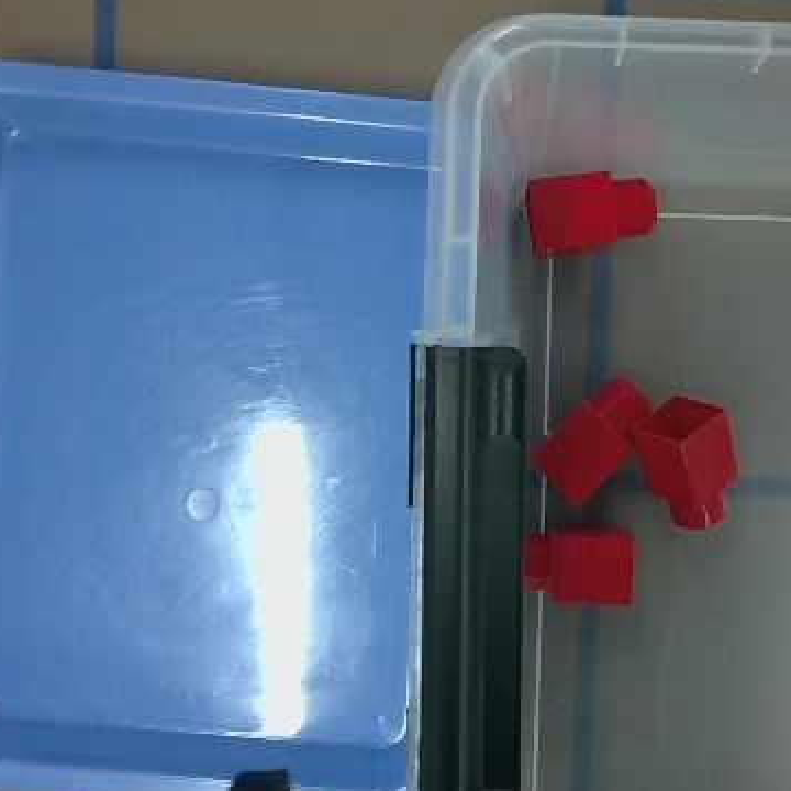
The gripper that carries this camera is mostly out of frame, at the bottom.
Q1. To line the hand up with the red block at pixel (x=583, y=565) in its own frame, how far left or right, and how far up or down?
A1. It's 1.5 centimetres right and 4.1 centimetres down.

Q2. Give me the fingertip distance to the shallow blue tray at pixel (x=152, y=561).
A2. Something like 38.4 centimetres.

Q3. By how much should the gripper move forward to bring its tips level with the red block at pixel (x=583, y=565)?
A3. Around 29.5 centimetres to go.

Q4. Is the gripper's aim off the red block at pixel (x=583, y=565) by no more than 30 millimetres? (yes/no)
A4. No

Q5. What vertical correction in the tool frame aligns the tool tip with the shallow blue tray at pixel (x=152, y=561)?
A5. Shift 4.8 centimetres down.

